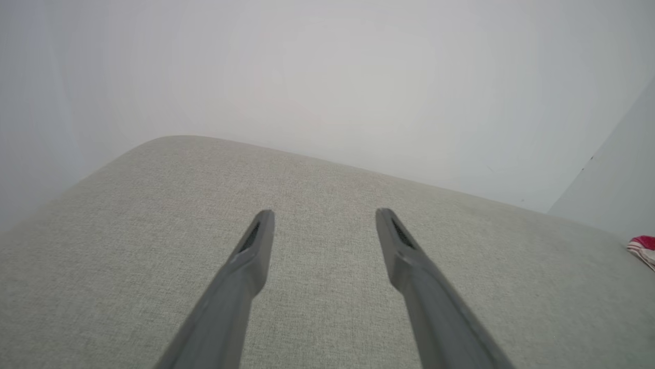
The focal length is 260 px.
Operator: how far away is the surface at [166, 59] from the surface at [434, 215]
Measure in m. A rough figure will do.
Robot: approx. 0.64 metres
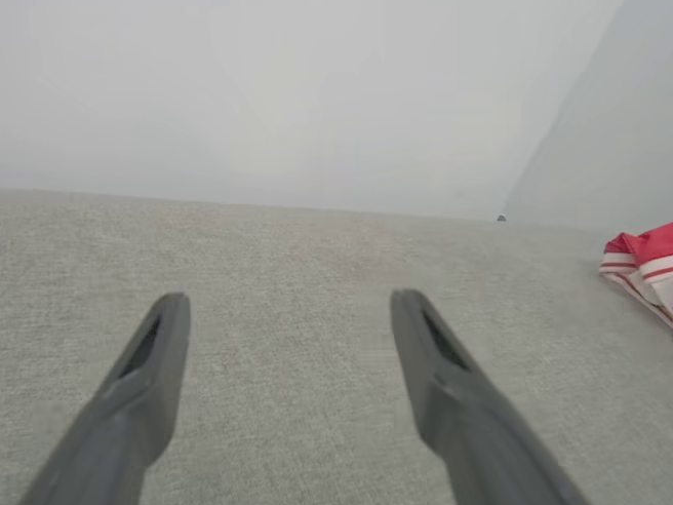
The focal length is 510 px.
Operator: how far away is the pale wall @ [151, 28] from the surface at [32, 428]
Measure in m. A rough figure will do.
Robot: approx. 0.37 metres
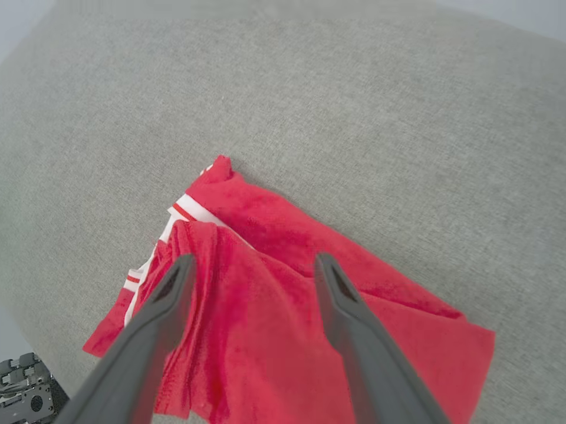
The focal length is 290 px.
Operator: how far away is the surface at [456, 149] from the garment @ [277, 276]
Measure in m. A rough figure will do.
Robot: approx. 0.16 metres
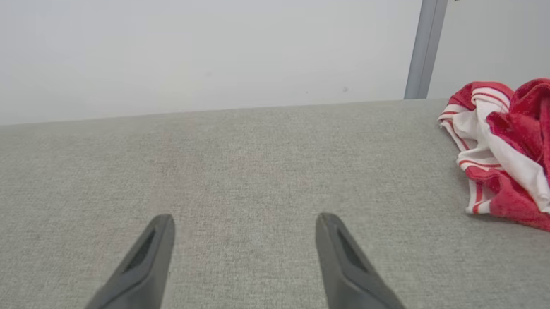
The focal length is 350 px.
Operator: how far away is the surface at [32, 143] from the surface at [77, 295]
Measure in m. A rough figure will do.
Robot: approx. 0.23 metres
